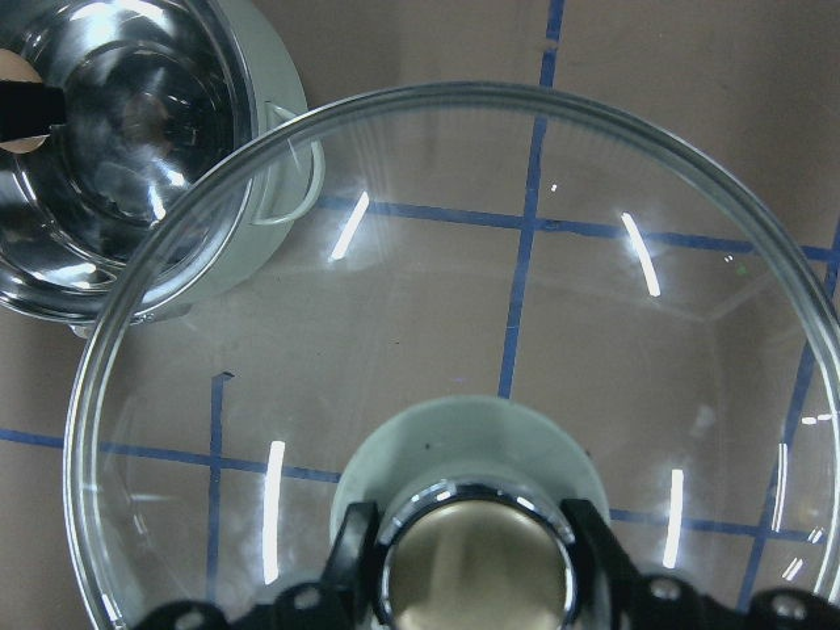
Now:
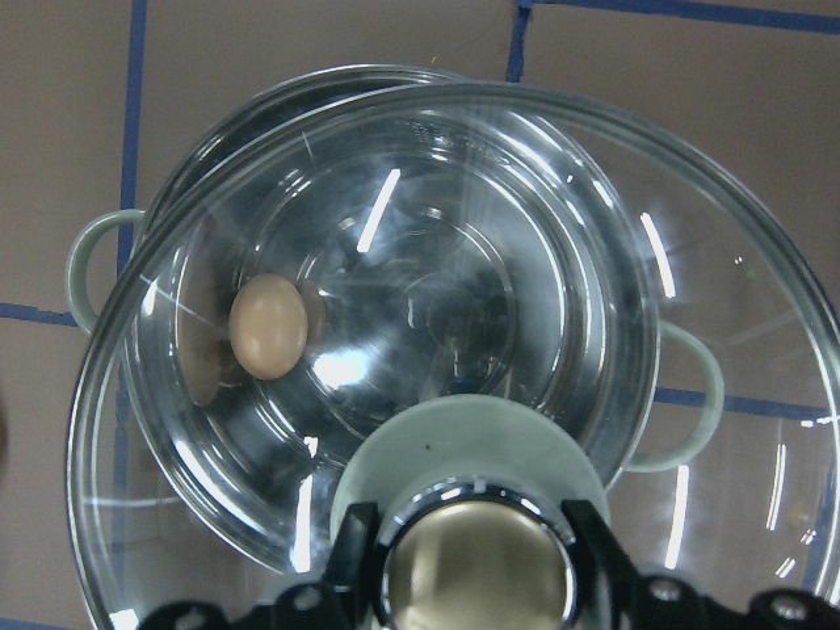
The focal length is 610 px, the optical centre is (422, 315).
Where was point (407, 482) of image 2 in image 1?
moved
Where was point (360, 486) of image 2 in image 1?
moved
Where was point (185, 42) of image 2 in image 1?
out of view
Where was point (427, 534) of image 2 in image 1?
moved
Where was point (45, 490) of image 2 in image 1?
out of view
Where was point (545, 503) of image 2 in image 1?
moved
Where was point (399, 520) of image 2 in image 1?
moved
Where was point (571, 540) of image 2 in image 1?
on the gripper
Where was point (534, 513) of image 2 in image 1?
moved
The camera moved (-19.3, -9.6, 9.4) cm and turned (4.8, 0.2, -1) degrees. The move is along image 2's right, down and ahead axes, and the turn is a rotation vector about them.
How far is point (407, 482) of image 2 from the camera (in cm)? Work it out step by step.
Match in image 1: it moved, so can't triangulate
Estimated depth ≈ 15.1 cm
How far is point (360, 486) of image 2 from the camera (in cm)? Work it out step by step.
Match in image 1: it moved, so can't triangulate
Estimated depth ≈ 15.4 cm
